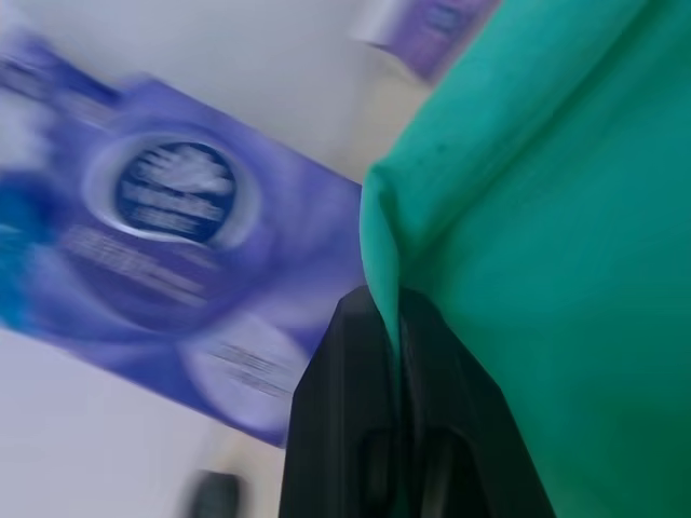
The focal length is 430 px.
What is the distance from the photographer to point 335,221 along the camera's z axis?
0.380 metres

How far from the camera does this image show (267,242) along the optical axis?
0.374m

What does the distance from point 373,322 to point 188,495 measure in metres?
0.509

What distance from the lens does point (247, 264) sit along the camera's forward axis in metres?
0.370

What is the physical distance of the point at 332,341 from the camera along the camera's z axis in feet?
0.235

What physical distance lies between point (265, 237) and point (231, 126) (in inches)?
4.25

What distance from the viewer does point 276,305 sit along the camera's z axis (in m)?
0.366

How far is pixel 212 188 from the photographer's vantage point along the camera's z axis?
37.6 centimetres

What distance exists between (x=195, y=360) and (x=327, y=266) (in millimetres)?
138

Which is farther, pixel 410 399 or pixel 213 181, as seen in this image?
pixel 213 181

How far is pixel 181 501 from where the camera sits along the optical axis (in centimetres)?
47.3

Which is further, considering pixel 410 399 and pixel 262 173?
pixel 262 173

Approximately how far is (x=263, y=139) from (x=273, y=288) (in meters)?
0.136

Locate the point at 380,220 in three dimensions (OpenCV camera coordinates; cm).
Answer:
(0.6, -0.7, 7.8)

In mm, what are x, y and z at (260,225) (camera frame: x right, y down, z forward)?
(-74, -32, 376)

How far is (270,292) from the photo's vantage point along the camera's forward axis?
1.205ft

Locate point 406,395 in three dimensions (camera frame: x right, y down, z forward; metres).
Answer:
(0.009, 0.021, 0.066)

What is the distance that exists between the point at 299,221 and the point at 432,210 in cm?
30.2

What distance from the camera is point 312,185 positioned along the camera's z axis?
38.2cm

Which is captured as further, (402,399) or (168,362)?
(168,362)
